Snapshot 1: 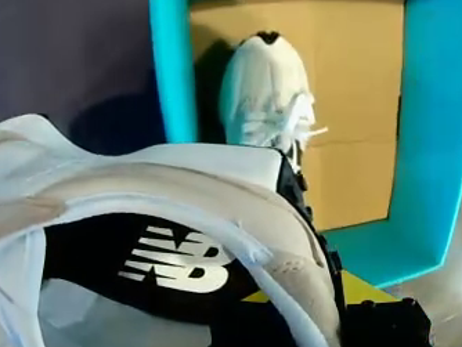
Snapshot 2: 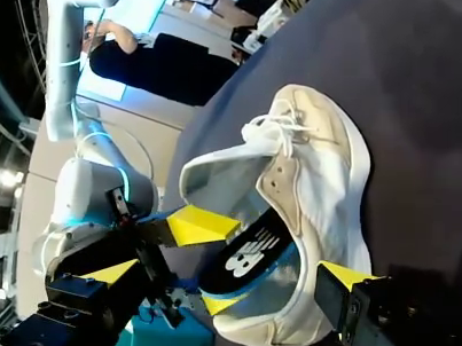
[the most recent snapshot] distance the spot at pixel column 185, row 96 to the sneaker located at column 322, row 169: 126 centimetres
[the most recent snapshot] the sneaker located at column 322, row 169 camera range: 18 centimetres
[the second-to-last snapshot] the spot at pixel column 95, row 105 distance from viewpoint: 36 centimetres
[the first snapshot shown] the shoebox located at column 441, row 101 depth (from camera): 26 centimetres
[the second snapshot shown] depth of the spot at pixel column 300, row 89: 25 centimetres
